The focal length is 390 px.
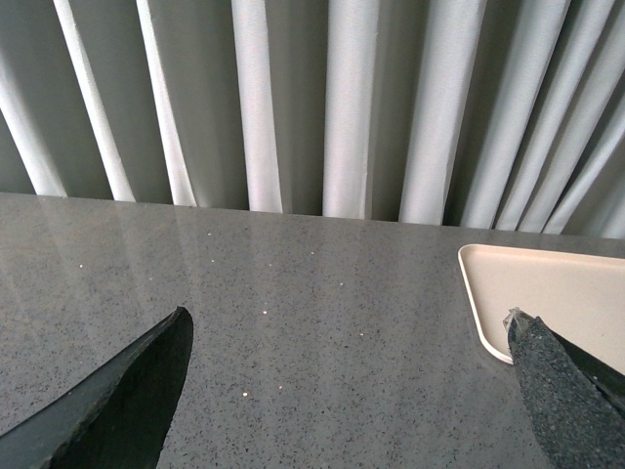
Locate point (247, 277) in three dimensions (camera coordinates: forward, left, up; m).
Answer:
(0.515, 0.084, -0.048)

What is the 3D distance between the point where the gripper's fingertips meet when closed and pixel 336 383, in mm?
295

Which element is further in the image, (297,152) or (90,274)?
(297,152)

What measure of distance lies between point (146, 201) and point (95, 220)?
0.328 ft

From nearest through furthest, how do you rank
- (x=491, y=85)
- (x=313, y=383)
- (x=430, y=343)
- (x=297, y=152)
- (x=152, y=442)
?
(x=152, y=442) → (x=313, y=383) → (x=430, y=343) → (x=491, y=85) → (x=297, y=152)

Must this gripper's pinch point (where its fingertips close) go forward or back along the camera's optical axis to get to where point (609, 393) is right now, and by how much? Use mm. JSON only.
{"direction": "back", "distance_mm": 32}

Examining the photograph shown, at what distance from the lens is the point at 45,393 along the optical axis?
1.180 feet

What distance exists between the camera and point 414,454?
315 millimetres

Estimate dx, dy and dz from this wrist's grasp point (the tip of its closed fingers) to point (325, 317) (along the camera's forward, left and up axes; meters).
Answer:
(0.350, -0.007, -0.067)

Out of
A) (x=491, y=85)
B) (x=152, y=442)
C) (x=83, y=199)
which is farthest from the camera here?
(x=83, y=199)

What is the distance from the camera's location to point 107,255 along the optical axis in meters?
0.56

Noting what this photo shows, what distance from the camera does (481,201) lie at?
0.62 m

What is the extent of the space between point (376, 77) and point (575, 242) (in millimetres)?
405

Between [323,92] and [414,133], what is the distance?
0.496 feet

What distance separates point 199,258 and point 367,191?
0.28 metres

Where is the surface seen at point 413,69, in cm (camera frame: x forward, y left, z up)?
(55.0, -14.5, 24.2)

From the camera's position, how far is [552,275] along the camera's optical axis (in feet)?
1.74

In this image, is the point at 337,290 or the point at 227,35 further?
the point at 227,35

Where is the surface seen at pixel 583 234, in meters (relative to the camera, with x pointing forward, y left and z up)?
(0.641, -0.451, 0.011)

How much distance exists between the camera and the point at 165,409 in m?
0.09

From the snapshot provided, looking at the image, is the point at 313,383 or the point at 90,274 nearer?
the point at 313,383

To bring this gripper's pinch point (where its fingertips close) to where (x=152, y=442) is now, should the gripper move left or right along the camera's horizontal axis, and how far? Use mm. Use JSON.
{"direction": "left", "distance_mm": 42}

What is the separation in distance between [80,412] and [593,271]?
0.64m

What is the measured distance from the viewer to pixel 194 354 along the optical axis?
1.316ft

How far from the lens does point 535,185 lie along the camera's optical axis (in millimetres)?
590

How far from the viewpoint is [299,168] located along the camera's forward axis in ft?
2.15

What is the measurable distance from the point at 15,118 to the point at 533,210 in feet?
2.79
